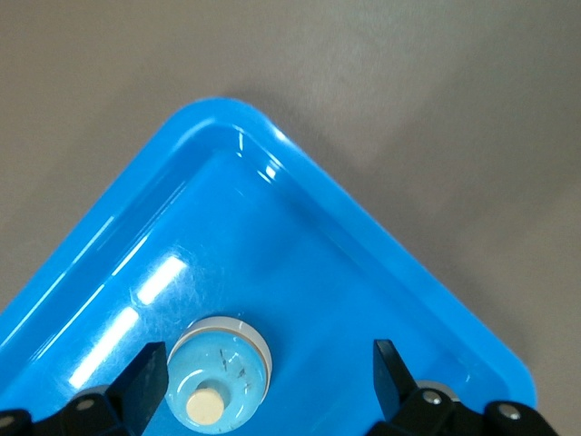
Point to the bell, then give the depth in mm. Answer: (218, 374), 192 mm
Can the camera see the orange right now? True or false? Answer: False.
